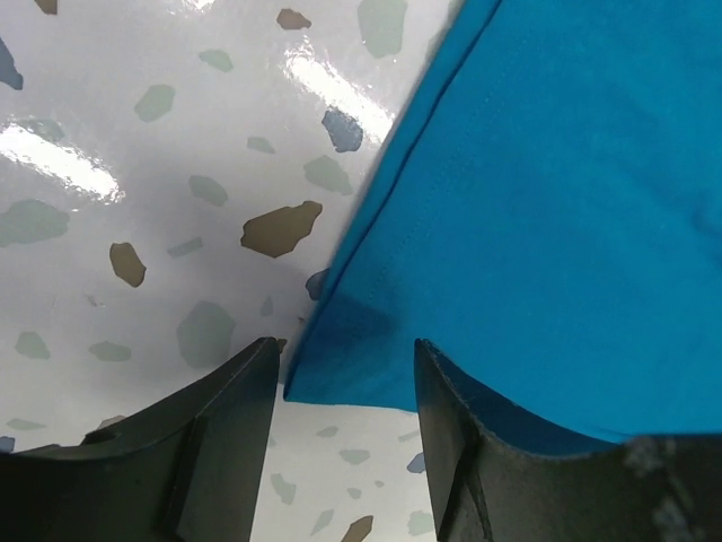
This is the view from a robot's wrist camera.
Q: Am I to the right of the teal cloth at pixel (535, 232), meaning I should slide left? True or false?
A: False
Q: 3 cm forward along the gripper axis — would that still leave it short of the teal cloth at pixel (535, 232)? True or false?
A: True
